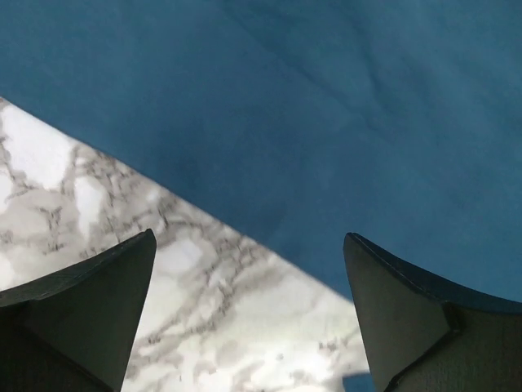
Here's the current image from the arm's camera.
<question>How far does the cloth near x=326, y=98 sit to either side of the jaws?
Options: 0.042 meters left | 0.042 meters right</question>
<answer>0.042 meters right</answer>
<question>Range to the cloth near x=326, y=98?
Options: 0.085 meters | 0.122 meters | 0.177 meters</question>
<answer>0.177 meters</answer>
